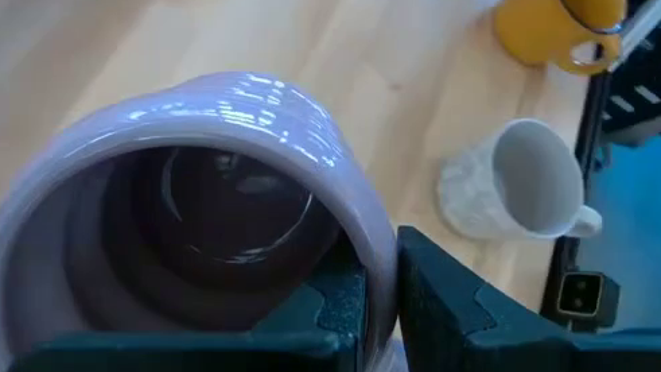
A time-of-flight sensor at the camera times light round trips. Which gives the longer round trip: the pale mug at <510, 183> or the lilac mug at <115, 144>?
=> the pale mug
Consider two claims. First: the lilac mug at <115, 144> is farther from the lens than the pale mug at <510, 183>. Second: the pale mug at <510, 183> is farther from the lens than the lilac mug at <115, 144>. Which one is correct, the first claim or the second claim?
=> the second claim
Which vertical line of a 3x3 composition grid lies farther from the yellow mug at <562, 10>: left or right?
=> left
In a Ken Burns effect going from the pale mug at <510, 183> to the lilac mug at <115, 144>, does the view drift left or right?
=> left
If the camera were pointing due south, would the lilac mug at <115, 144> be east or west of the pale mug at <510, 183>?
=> east
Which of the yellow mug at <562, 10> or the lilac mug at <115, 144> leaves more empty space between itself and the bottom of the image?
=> the yellow mug
